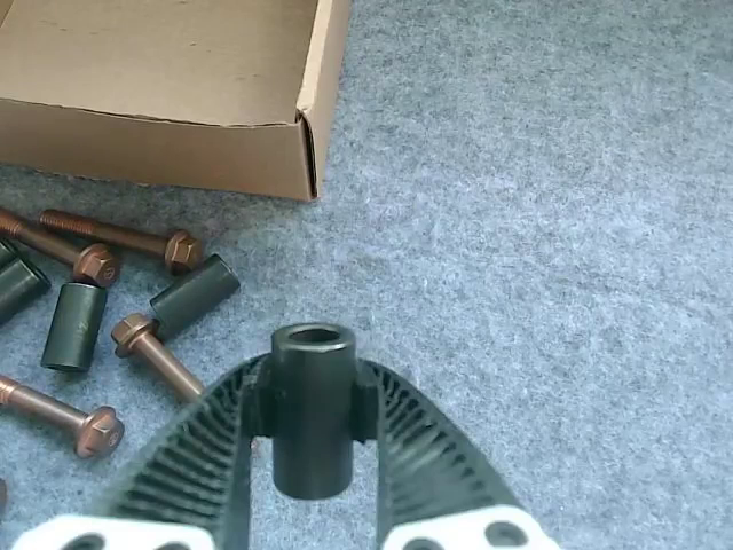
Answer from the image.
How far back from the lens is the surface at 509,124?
26.2 centimetres

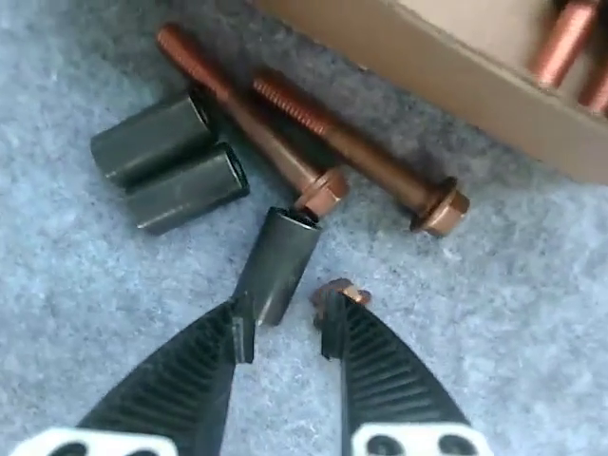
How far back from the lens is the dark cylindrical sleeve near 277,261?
13.2 centimetres

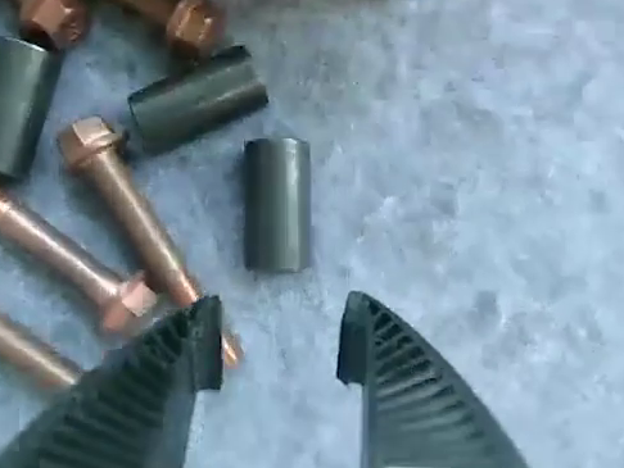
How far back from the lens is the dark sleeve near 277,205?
15.4 centimetres

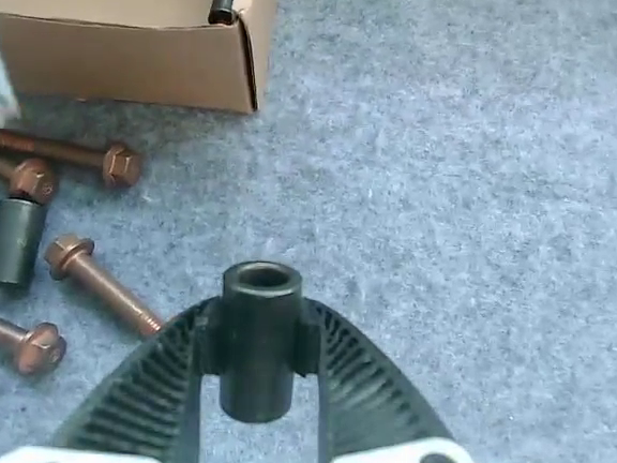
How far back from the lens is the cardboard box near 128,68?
19.3 centimetres

